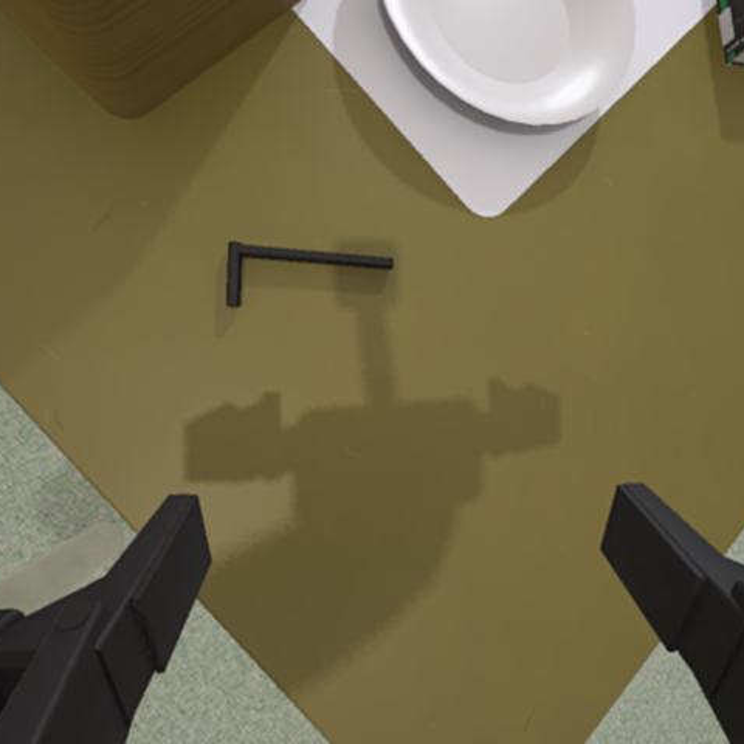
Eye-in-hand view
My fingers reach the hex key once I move 0.050 m left, 0.050 m up and 0.134 m forward.
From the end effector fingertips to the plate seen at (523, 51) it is 0.291 m.
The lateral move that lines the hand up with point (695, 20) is 0.229 m right.
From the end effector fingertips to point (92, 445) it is 0.160 m.
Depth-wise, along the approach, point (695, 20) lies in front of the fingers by 0.281 m.
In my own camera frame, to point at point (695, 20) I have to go up.
